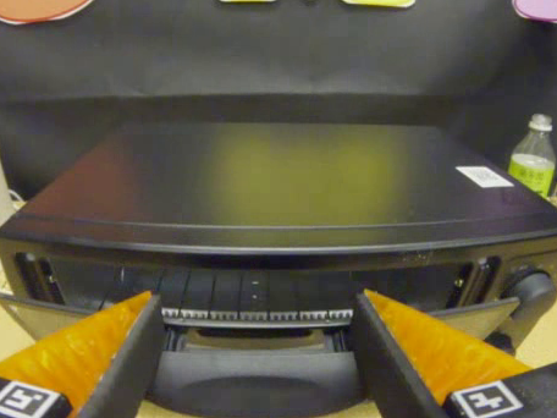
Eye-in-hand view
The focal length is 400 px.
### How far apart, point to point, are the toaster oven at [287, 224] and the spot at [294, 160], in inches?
~3.8 in

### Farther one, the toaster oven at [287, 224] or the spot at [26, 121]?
That's the spot at [26, 121].

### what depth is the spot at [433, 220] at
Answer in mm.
Depth: 206 mm.

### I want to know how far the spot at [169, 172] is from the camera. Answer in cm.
Maybe 26.3 cm.

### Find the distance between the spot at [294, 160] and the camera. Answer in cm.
Roughly 28.7 cm from the viewpoint.

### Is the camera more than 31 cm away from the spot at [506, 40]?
Yep

